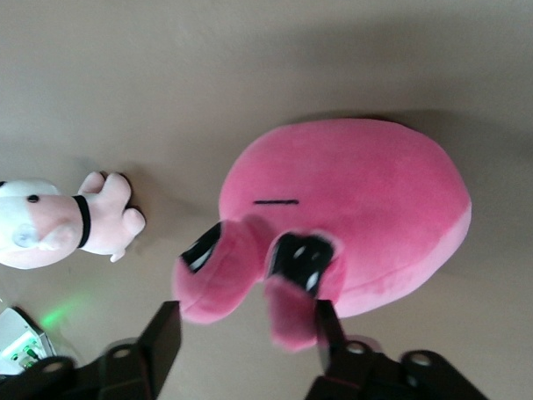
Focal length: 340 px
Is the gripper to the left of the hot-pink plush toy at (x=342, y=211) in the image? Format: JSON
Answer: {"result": true}
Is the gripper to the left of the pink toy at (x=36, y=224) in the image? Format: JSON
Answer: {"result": false}
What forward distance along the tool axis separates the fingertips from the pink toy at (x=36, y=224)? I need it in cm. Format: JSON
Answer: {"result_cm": 22.5}
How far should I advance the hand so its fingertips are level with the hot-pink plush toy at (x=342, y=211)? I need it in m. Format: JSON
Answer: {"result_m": 0.037}
